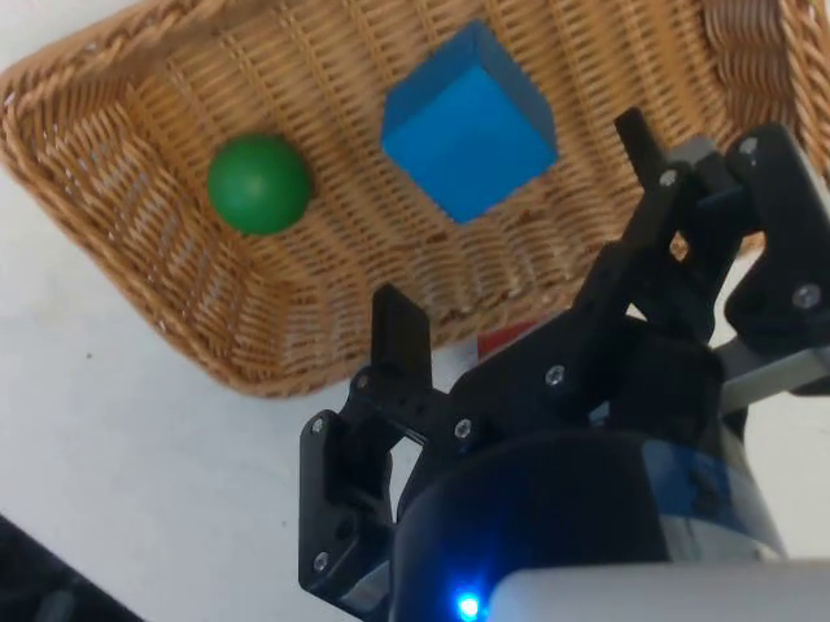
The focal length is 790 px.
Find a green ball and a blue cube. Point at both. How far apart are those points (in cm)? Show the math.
Green ball: at (261, 187), depth: about 32.5 cm
Blue cube: at (468, 122), depth: about 28.7 cm
Gap in the image plane: about 8.5 cm
Depth gap = 32.5 - 28.7 = 3.8 cm
Distance = sqrt(gap in the image plane^2 + depth gap^2) = sqrt(8.5^2 + 3.8^2) = 9.3 cm
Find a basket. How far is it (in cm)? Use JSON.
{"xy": [119, 115], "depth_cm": 34.6}
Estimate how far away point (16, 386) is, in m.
0.48
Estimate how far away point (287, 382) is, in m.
0.39
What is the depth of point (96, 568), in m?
0.60
